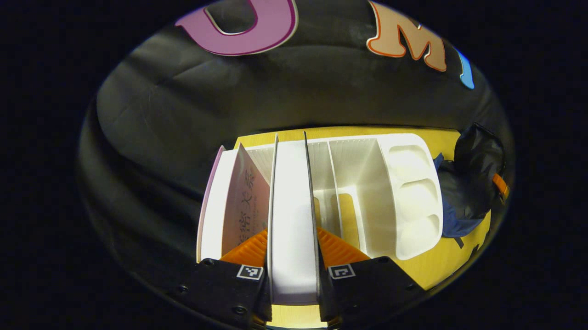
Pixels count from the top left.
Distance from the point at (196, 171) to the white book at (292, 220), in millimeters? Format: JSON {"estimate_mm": 476}
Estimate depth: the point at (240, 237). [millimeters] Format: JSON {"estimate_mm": 115}
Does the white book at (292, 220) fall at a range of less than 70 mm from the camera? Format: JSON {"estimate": false}
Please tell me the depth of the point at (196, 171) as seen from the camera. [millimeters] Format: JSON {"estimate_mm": 441}
